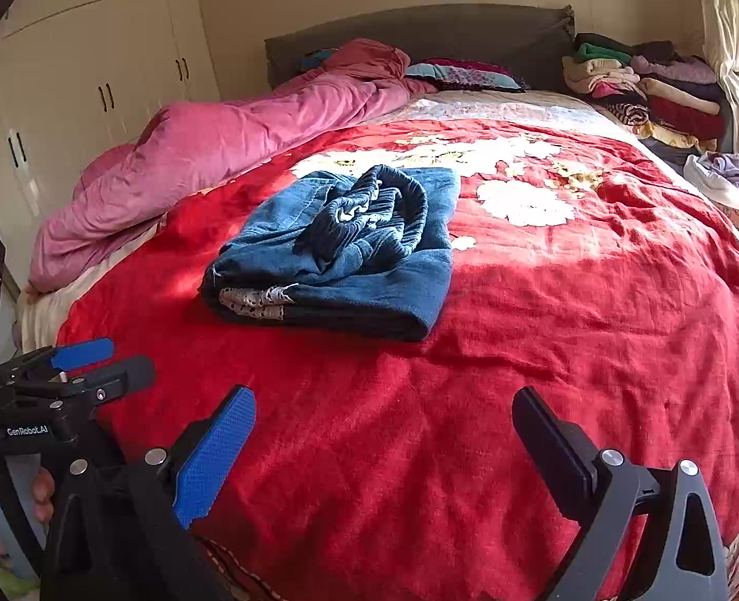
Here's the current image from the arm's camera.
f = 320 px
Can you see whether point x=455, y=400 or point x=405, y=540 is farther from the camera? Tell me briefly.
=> That would be point x=455, y=400.
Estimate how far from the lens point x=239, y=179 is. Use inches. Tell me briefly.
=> Roughly 21.4 inches.
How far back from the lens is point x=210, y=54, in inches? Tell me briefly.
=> Roughly 79.4 inches.
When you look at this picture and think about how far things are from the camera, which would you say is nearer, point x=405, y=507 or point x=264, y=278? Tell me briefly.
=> Point x=405, y=507 is closer to the camera.
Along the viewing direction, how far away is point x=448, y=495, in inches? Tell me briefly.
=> Point x=448, y=495 sits about 5.0 inches away.
